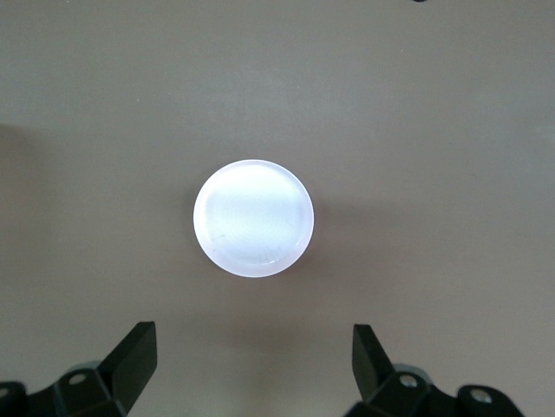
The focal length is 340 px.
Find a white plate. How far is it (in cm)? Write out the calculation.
Pixel: (253, 217)
Edge pixels: (193, 218), (313, 218)
Size in pixels = 313 - 193 = 120 px
Physical size: about 18.4 cm
Distance = focal length * physical size / size in pixels = 340 * 18.4 / 120 = 52.1 cm
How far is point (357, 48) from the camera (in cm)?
48.8
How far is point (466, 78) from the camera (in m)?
0.497
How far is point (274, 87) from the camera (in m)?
0.498
